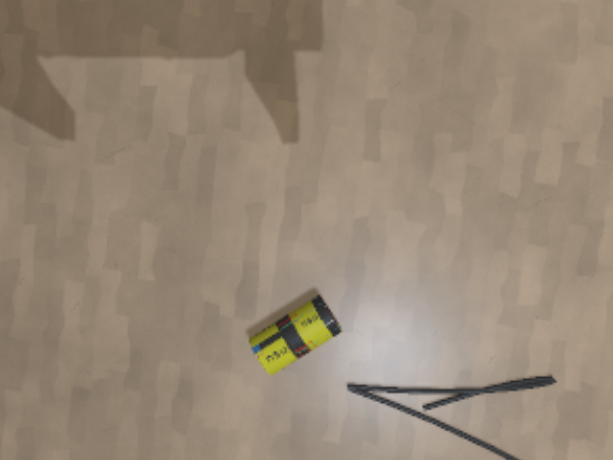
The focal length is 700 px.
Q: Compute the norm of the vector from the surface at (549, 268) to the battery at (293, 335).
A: 16.0 centimetres.
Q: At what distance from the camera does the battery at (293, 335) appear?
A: 40.2 centimetres.
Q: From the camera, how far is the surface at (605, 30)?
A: 42.4 centimetres.
